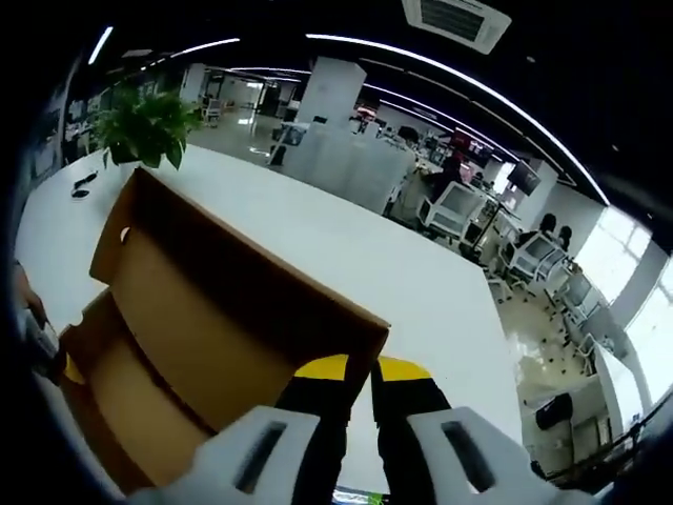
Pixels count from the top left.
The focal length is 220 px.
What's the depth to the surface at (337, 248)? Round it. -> 56 cm
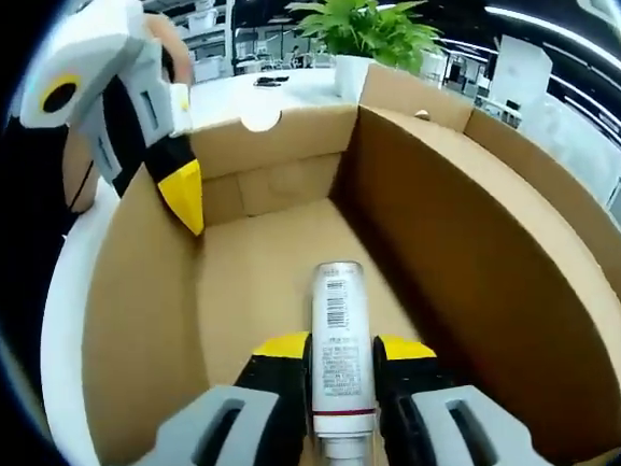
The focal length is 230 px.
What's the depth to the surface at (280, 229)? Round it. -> 19 cm
